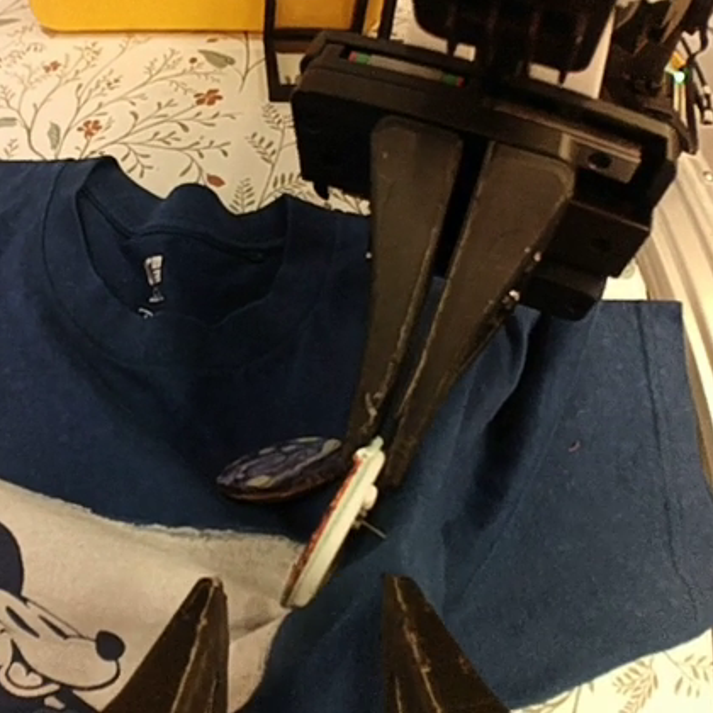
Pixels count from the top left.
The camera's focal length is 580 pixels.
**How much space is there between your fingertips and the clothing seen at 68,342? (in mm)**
approx. 170 mm

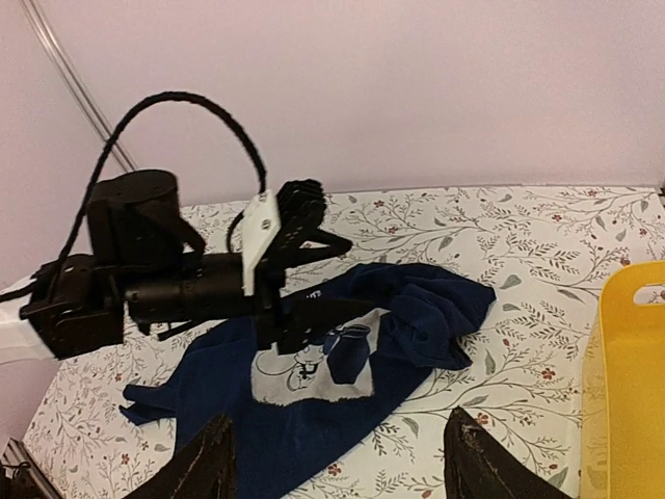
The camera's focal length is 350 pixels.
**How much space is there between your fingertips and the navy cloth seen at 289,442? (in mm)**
approx. 323 mm

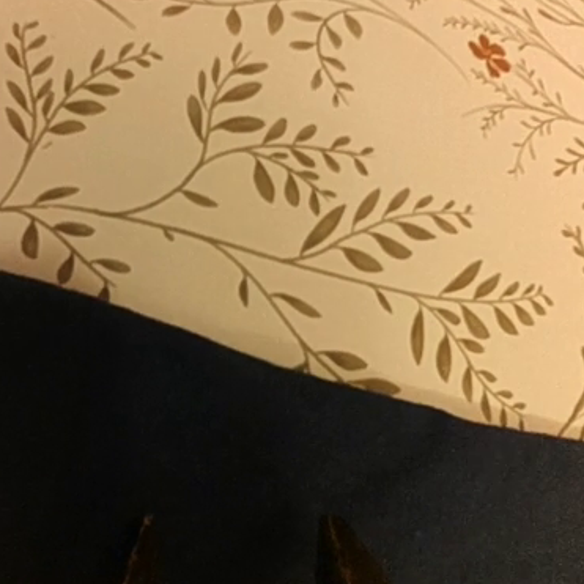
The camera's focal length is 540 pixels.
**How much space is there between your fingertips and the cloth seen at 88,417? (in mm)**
approx. 37 mm

